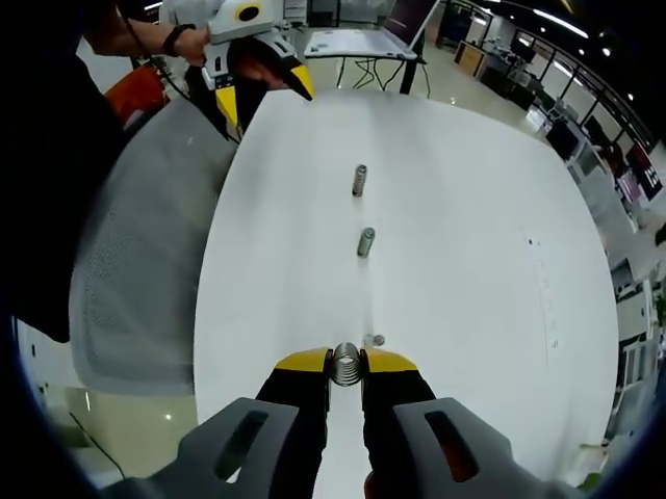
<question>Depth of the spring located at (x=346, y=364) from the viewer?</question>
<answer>approx. 4.2 inches</answer>
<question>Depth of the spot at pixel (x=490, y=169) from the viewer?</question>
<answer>approx. 15.5 inches</answer>
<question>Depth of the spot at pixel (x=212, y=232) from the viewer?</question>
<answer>approx. 11.5 inches</answer>
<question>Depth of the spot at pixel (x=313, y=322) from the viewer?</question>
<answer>approx. 9.9 inches</answer>
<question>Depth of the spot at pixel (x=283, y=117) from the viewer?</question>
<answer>approx. 16.3 inches</answer>
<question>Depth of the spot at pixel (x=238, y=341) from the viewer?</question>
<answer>approx. 9.3 inches</answer>
